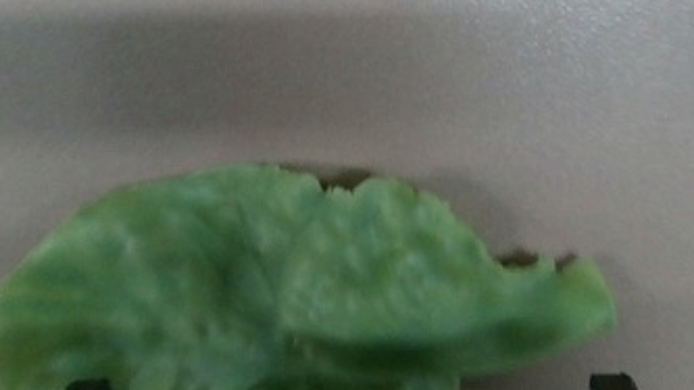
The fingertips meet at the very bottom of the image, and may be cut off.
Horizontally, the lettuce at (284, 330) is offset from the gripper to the left.
